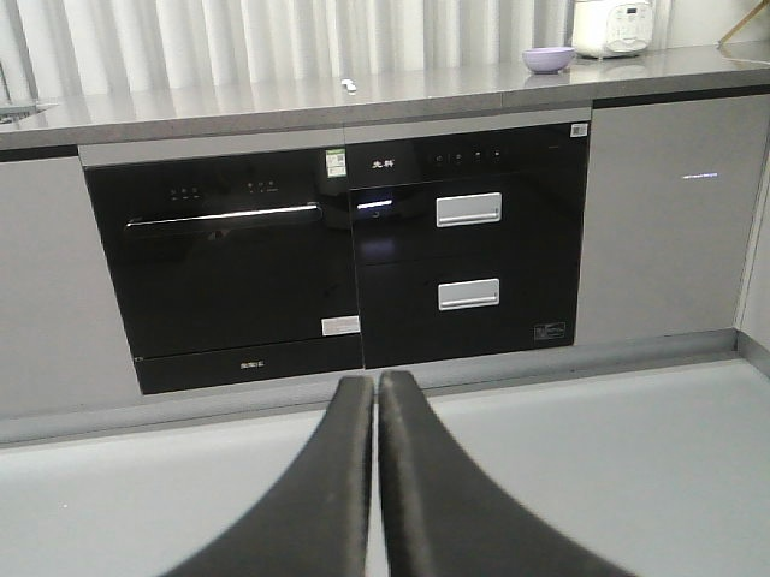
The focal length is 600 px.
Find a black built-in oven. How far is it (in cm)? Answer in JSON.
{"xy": [469, 219], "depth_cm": 149.5}
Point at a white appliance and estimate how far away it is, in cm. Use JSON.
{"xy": [610, 27], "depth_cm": 174.0}
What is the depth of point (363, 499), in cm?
7.9
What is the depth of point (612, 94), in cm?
138.8
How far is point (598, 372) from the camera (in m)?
1.732
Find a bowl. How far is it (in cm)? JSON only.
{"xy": [544, 60], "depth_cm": 154.2}
